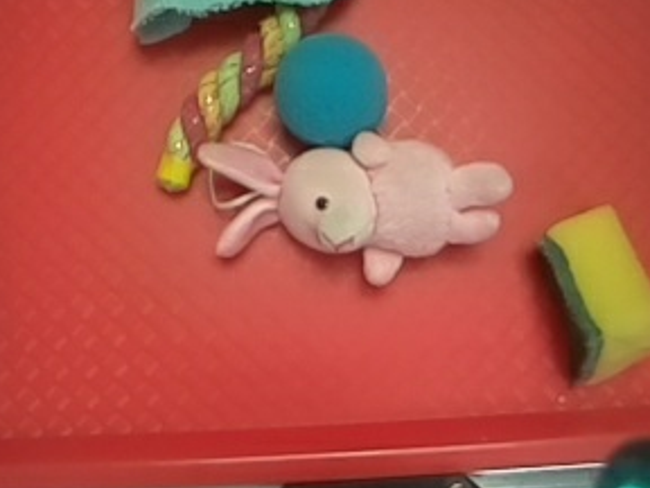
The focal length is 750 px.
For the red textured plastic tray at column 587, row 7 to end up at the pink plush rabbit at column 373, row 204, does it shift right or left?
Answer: Left.
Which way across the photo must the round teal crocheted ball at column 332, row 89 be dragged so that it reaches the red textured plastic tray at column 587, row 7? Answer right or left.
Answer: Right.
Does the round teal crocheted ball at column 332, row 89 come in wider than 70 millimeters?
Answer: No.
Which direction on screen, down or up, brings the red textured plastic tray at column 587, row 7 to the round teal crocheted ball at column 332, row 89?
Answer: Down.
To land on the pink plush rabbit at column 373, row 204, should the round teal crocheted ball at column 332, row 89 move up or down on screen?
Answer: Down.
